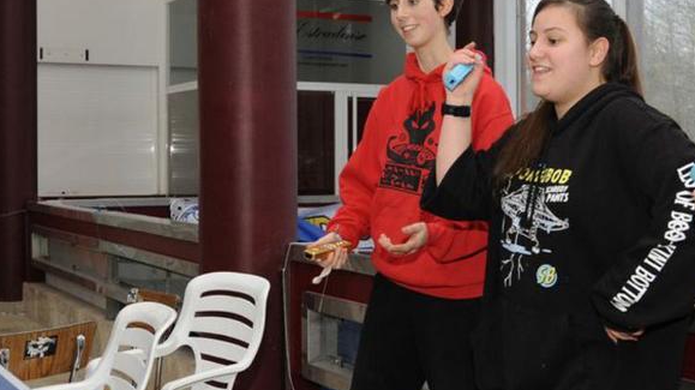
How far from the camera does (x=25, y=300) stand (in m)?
8.72

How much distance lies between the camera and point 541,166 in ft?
7.40

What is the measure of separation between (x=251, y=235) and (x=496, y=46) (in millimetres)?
6340

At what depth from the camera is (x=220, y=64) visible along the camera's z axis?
172 inches

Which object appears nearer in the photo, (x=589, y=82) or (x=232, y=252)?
(x=589, y=82)

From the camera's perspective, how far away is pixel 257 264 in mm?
4351

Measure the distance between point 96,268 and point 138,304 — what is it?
3.96m

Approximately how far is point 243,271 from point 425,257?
65.5 inches

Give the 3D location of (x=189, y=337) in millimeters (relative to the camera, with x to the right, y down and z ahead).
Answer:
(-491, 443, 3642)

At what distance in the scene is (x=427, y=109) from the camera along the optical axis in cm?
292

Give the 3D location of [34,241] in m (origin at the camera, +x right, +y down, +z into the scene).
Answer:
(-2.35, 0.35, 8.90)

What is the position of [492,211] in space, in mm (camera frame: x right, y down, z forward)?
(301, 35, 2417)

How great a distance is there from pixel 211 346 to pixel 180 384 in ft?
1.90

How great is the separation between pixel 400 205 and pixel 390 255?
0.45 ft

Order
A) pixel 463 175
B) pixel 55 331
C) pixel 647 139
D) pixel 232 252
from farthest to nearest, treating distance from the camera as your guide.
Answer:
1. pixel 232 252
2. pixel 55 331
3. pixel 463 175
4. pixel 647 139

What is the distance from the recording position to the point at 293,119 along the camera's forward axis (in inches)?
175

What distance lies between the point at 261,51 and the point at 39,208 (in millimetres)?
4860

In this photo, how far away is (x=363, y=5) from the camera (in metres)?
11.9

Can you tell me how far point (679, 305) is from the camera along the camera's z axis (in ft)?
6.52

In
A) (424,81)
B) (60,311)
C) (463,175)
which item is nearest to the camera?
(463,175)

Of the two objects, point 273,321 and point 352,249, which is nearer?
point 352,249

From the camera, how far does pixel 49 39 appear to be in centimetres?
1169

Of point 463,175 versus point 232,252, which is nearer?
point 463,175
